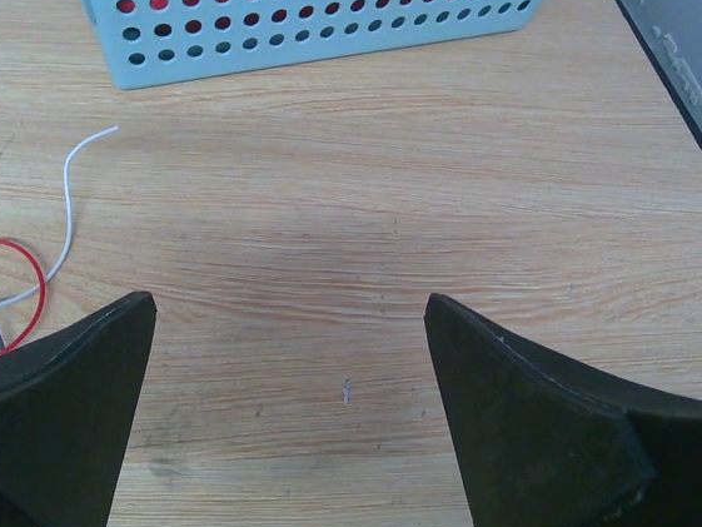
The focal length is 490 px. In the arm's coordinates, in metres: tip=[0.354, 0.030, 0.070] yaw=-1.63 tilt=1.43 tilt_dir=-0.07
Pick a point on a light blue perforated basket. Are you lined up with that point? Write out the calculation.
Light blue perforated basket: pixel (197, 10)
Going straight down, the gripper lands at: (281, 369)
Gap right in the image ~ -0.045 m
Gap up in the image ~ 0.155 m
Image right, in the arm's axes = (cos(yaw), sin(yaw)) = (cos(-1.63), sin(-1.63)) = (-0.059, -0.998)
Image up, in the arm's axes = (-sin(yaw), cos(yaw)) = (0.998, -0.059)
Move = gap right * image right + gap up * image up = -0.045 * (-0.059, -0.998) + 0.155 * (0.998, -0.059) = (0.157, 0.036) m
Target = tip + move = (0.354, 0.030) + (0.157, 0.036) = (0.511, 0.066) m
Length of the move = sqrt(0.157**2 + 0.036**2) = 0.161 m
Lined up (within 0.02 m)? 0.161 >= 0.02, so no
